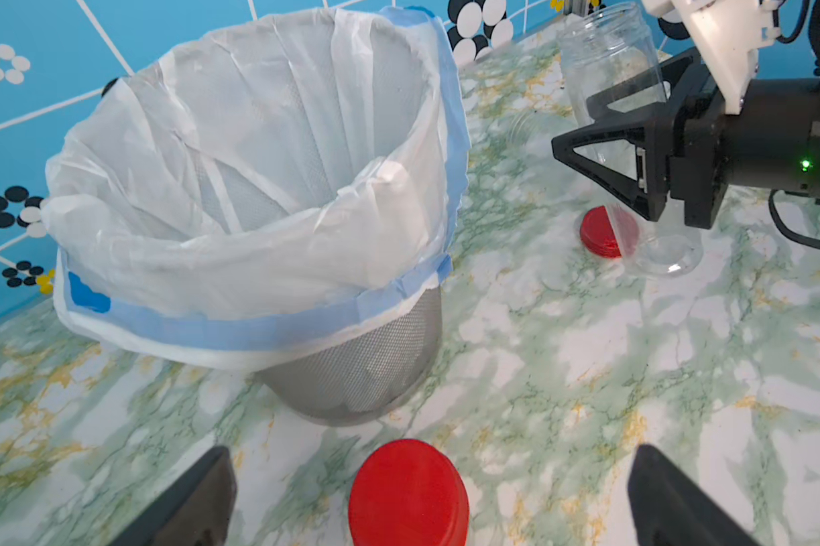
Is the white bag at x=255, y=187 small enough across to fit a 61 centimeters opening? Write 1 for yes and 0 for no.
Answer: 1
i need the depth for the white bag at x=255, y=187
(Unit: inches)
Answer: about 17.0 inches
